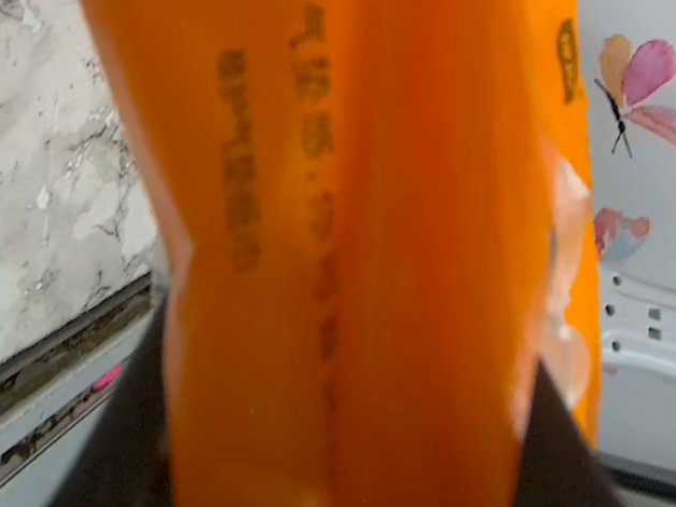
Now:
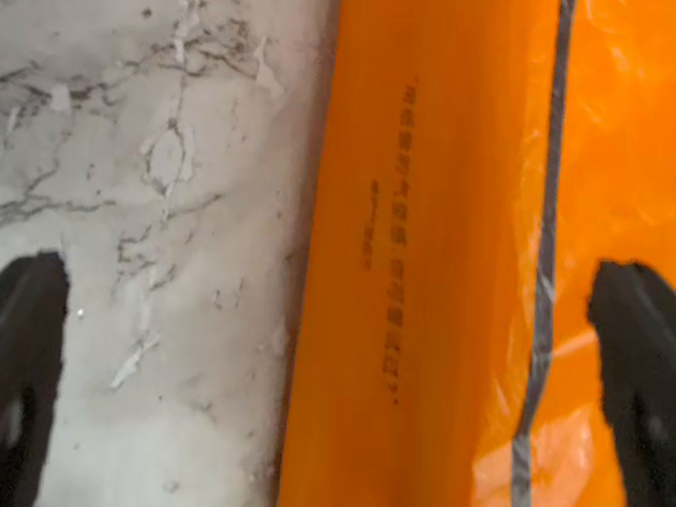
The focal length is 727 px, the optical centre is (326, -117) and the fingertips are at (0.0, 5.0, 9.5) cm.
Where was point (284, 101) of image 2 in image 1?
[42, 33]
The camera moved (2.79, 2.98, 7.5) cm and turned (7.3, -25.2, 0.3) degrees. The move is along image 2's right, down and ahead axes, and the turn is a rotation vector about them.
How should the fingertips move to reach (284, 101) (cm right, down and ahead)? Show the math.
Same point in image 1: (42, 33)
Lens distortion: small
Without the rotation = (42, 33) rotated by (-7.3, 25.2, -0.3) degrees = (373, 121)
Shift in x = 373 - 284 = 89 px
Pixels from centre = 373 - 326 = 47 px
Depth = (focal length * move right - pixels from centre * move ahead) / shift = (727 * 2.79 - 47 * 7.5) / 89 = (2028.33 - 352.5) / 89 = 1675.83 / 89 = 18.8 cm
Right of the camera: about -1.1 cm
Down from the camera: about 5.3 cm
Offset = (right, down, depth) - fingertips = (-1.1, 5.3, 18.8) - (0.0, 5.0, 9.5) = (-1.1, 0.3, 9.3) cm
If I closed now, would that point be between the fingertips? no
